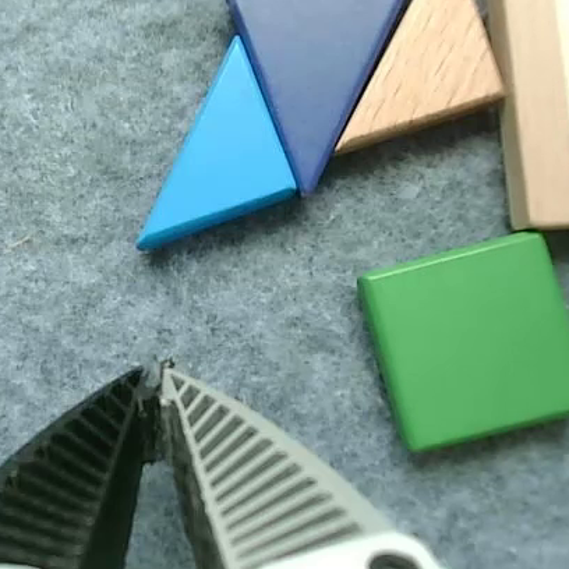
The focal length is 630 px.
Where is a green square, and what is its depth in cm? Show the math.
Location: (474, 336)
Edges: (450, 251), (499, 432)
Apparent size = sqrt((499 - 450)^2 + (432 - 251)^2) = 188 px
Physical size: about 3.4 cm
Depth = focal length * physical size / apparent size = 630 * 3.4 / 188 = 11.4 cm
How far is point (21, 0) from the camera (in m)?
0.141
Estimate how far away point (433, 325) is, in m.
0.119
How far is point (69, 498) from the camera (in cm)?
9.2
